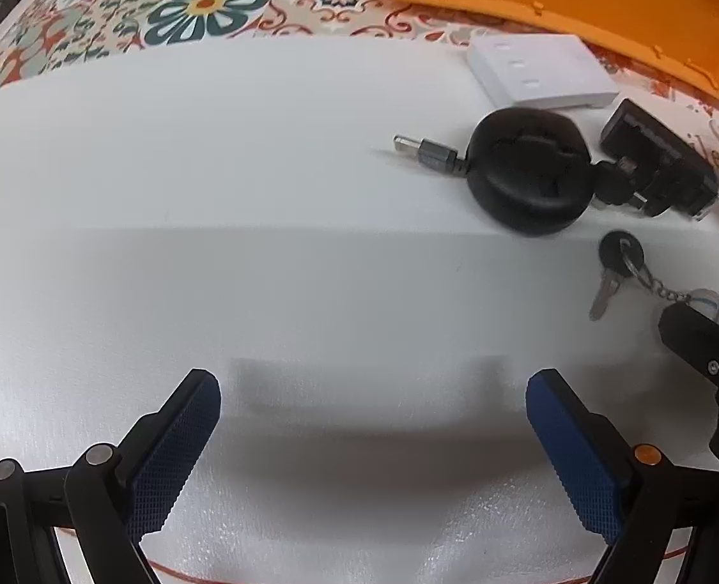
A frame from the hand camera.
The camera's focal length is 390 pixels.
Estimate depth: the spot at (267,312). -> 0.140 m.
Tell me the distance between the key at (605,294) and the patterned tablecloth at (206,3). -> 0.292 m.
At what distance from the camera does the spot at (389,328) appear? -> 0.139 m.
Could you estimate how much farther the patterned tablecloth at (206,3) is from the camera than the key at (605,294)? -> 0.056 m.
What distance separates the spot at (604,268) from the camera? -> 0.145 m.
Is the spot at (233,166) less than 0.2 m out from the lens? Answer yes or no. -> Yes.
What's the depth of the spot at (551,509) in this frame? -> 0.119 m.
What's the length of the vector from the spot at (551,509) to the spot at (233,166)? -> 0.190 m.
